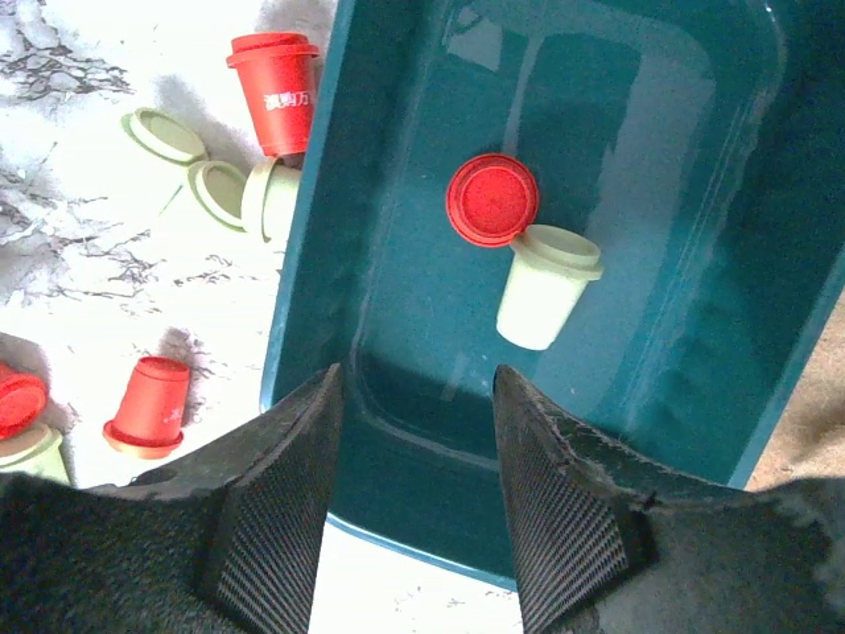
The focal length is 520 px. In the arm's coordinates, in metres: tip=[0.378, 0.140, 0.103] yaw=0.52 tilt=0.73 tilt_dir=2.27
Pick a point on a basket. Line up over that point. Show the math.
Basket: at (634, 198)
Going straight down, the gripper lands at: (443, 328)
Gap right in the image ≈ 0.078 m
Gap up in the image ≈ 0.056 m
Image right, in the arm's axes = (cos(yaw), sin(yaw)) = (cos(0.52), sin(0.52)) = (0.868, 0.497)
Image up, in the arm's axes = (-sin(yaw), cos(yaw)) = (-0.497, 0.868)
Move = gap right * image right + gap up * image up = 0.078 * (0.868, 0.497) + 0.056 * (-0.497, 0.868) = (0.040, 0.087) m
Target = tip + move = (0.378, 0.140) + (0.040, 0.087) = (0.418, 0.227) m
Distance to move = sqrt(0.040^2 + 0.087^2) = 0.096 m
Lined up already (within 0.02 m)? 0.096 >= 0.02, so no
